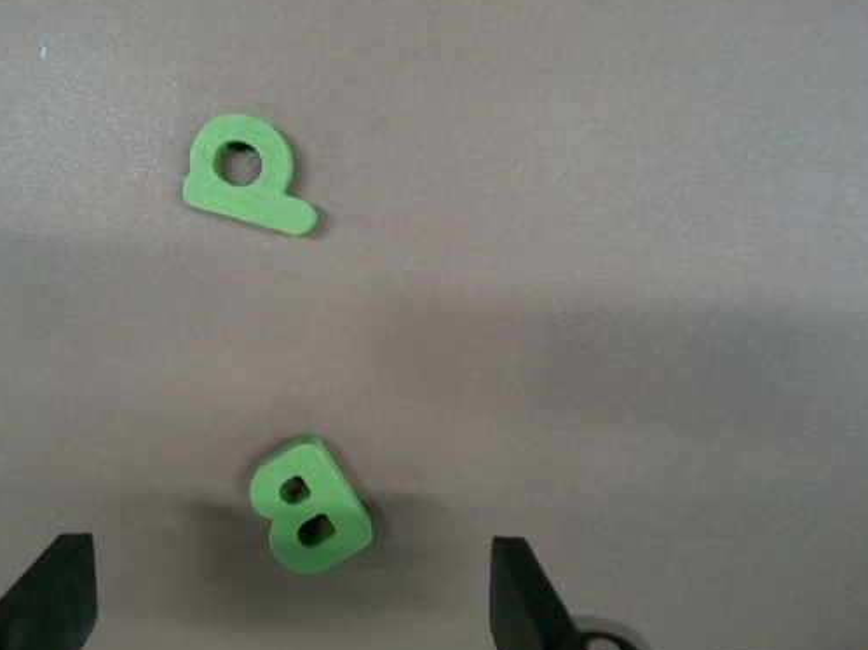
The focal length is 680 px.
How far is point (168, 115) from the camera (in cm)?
16.7
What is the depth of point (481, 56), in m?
0.16
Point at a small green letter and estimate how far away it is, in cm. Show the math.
Position in the image: (319, 520)
Opposite edges: (272, 456), (338, 561)
Size in the image = sqrt((338 - 272)**2 + (561 - 456)**2) = 124 px
True size ~ 3.2 cm
Distance = focal length * true size / size in the image = 680 * 3.2 / 124 = 17.5 cm
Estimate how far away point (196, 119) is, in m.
0.17
